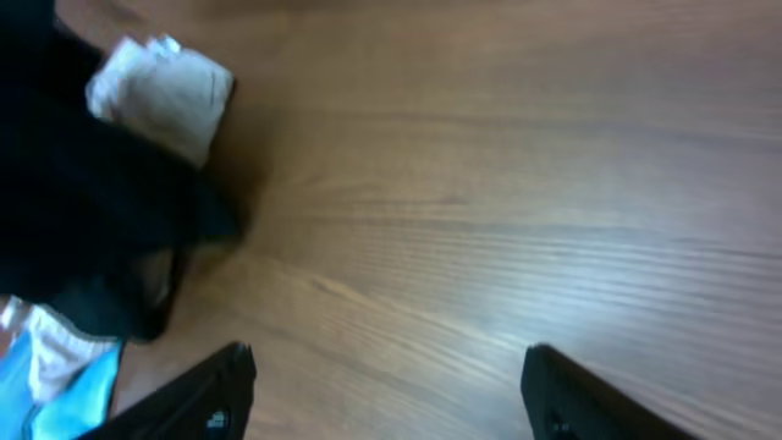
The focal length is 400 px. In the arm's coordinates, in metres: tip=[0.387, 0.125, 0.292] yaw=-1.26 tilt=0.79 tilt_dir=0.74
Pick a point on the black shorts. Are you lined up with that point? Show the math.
Black shorts: pixel (84, 209)
Going straight down, the gripper lands at: (516, 339)
Gap right in the picture ≈ -0.383 m
Gap up in the picture ≈ 0.121 m
Picture right, in the arm's axes = (cos(yaw), sin(yaw)) = (cos(-1.26), sin(-1.26)) = (0.306, -0.952)
Picture up, in the arm's axes = (-sin(yaw), cos(yaw)) = (0.952, 0.306)
Move = gap right × picture right + gap up × picture up = -0.383 × (0.306, -0.952) + 0.121 × (0.952, 0.306) = (-0.002, 0.402) m
Goal = tip + move = (0.387, 0.125) + (-0.002, 0.402) = (0.385, 0.527) m
Length of the move = √((-0.002)² + 0.402²) = 0.402 m
Lined up (within 0.02 m)? 0.402 ≥ 0.02, so no
